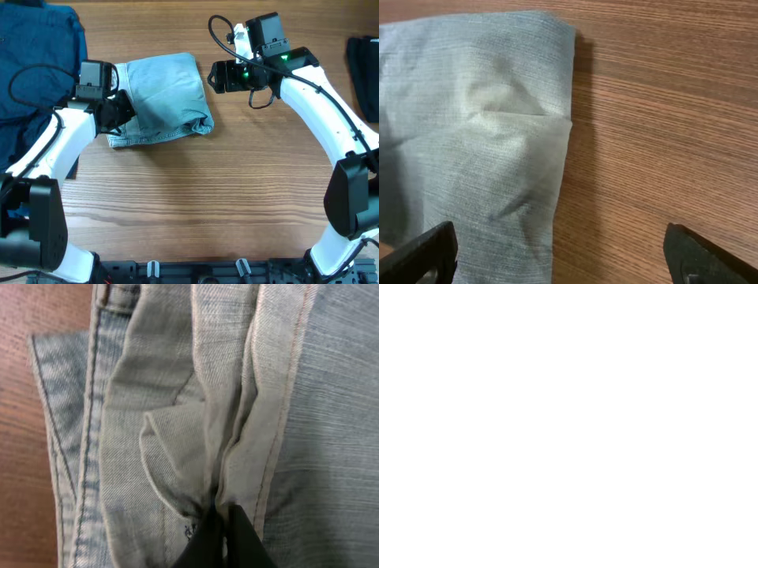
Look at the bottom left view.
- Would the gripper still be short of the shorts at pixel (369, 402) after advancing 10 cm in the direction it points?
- No.
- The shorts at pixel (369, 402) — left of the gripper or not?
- No.
